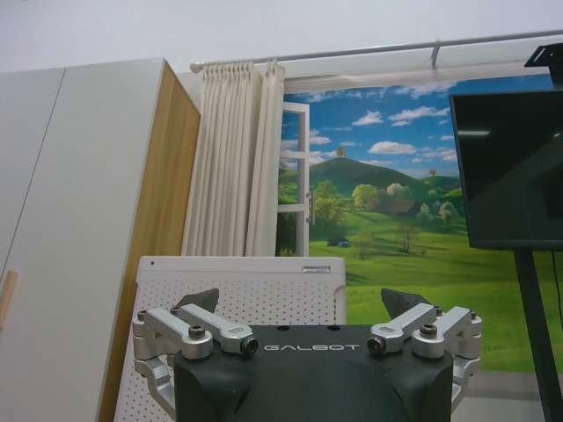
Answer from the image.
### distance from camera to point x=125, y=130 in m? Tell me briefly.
Around 1.16 meters.

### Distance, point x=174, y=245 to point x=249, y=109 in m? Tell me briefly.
Estimated: 0.68 meters.

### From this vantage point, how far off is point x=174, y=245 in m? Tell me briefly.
Around 1.31 meters.

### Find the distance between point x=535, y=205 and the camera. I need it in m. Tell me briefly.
1.10 meters.

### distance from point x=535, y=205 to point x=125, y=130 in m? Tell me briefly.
~1.36 meters

